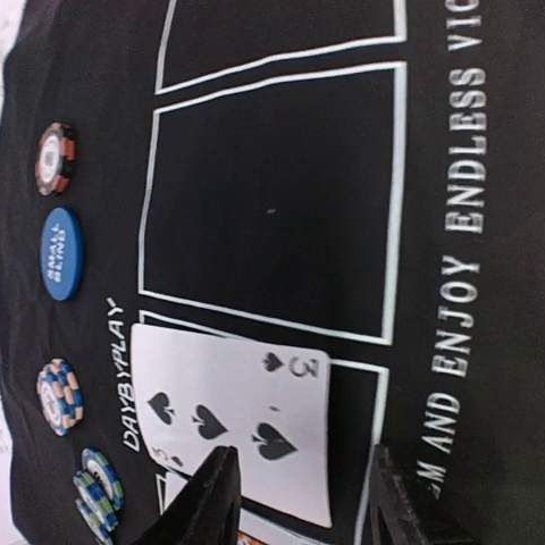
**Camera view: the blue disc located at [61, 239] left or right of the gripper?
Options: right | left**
left

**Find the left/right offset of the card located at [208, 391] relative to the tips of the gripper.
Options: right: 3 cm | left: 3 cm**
left: 3 cm

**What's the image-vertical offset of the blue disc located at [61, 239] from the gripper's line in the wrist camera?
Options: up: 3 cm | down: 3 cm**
up: 3 cm

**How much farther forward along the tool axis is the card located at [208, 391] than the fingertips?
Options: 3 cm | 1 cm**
3 cm

